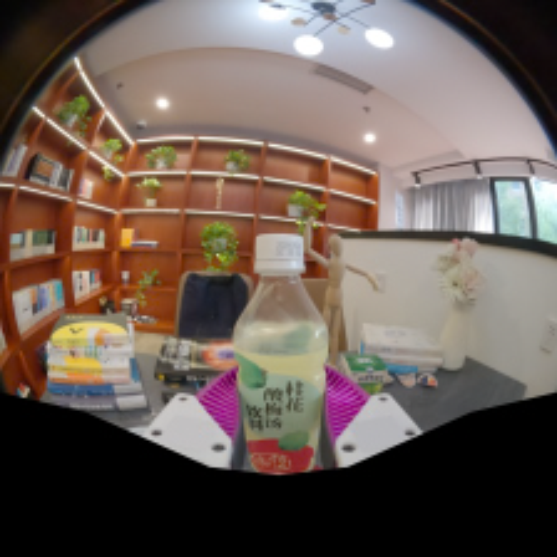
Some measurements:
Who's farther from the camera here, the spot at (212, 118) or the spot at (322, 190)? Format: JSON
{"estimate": "spot at (322, 190)"}
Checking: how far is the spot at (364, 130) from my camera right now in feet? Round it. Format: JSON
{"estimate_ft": 6}
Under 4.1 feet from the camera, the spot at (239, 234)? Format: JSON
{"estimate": false}
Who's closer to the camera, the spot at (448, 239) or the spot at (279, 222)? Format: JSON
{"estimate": "spot at (448, 239)"}
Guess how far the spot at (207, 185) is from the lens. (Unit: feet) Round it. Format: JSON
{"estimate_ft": 7}
